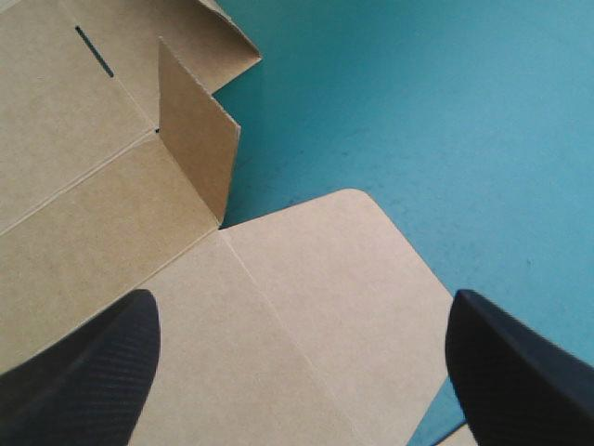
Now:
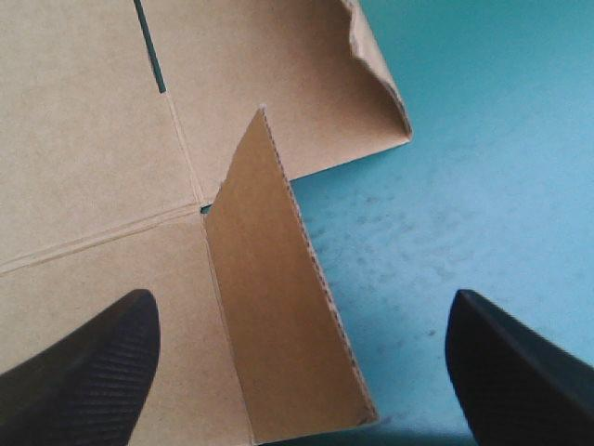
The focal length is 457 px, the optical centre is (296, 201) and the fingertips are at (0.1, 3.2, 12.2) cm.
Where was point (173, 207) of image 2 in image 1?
[139, 135]
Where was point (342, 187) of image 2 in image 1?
[233, 95]
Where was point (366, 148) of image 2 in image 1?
[238, 70]
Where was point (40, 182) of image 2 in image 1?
[57, 147]
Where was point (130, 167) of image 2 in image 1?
[107, 122]
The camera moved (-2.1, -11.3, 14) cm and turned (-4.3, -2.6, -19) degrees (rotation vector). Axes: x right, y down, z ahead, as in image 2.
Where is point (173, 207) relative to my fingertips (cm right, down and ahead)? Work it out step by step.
Same point in image 1: (139, 135)
Lens distortion: small
Corrected for the turn = (139, 135) rotated by (4.3, 2.6, 19) degrees = (195, 57)
Disparity in y = 57 - 207 = -150 px
Pixels from centre = 57 - 201 = -144 px
Depth = (focal length * move down - pixels from centre * move ahead) / disparity = (457 * (-11.3) - (-144) * 14) / (-150) = (-5164.1 - (-2016)) / (-150) = -3148.1 / (-150) = 21.0 cm
Right of the camera = (x - centre x) * depth / focal length = (173 - 296) * 21.0 / 457 = -5.7 cm
Down from the camera = (y - centre y) * depth / focal length = (207 - 201) * 21.0 / 457 = 0.3 cm
From the fingertips = (right, down, depth) - fingertips = (-5.7, 0.3, 21.0) - (0.1, 3.2, 12.2) = (-5.8, -2.9, 8.8) cm
Between the fingers? no
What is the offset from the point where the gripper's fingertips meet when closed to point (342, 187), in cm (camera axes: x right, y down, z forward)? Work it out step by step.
Same point in image 1: (233, 95)
Lens distortion: small
Corrected for the turn = (233, 95) rotated by (4.3, 2.6, 19) degrees = (297, 47)
Disparity in y = 47 - 187 = -140 px
Pixels from centre = 47 - 201 = -154 px
Depth = (focal length * move down - pixels from centre * move ahead) / disparity = (457 * (-11.3) - (-154) * 14) / (-140) = (-5164.1 - (-2156)) / (-140) = -3008.1 / (-140) = 21.5 cm
Right of the camera = (x - centre x) * depth / focal length = (342 - 296) * 21.5 / 457 = 2.2 cm
Down from the camera = (y - centre y) * depth / focal length = (187 - 201) * 21.5 / 457 = -0.7 cm
From the fingertips = (right, down, depth) - fingertips = (2.2, -0.7, 21.5) - (0.1, 3.2, 12.2) = (2.1, -3.9, 9.3) cm
Between the fingers? no
